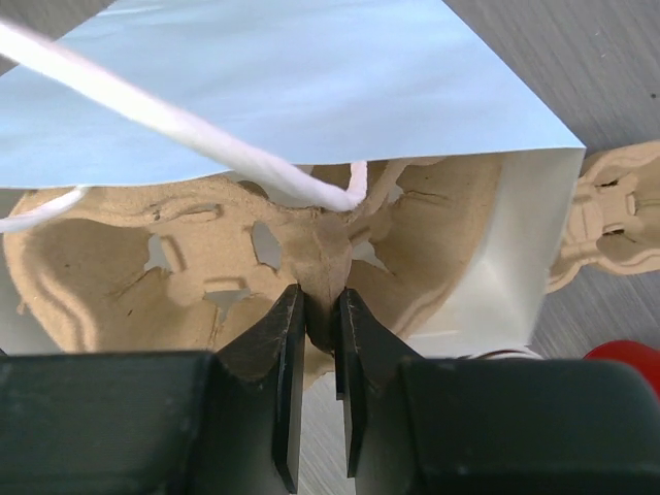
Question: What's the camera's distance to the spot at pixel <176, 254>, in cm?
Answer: 17 centimeters.

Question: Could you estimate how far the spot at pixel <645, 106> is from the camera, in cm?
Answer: 38 centimeters.

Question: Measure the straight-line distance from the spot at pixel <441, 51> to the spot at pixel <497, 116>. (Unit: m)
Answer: 0.06 meters.

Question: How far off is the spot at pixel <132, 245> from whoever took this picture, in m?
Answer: 0.16 meters.

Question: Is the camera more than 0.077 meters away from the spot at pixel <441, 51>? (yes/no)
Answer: Yes.

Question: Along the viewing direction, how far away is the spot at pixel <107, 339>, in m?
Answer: 0.15 meters.

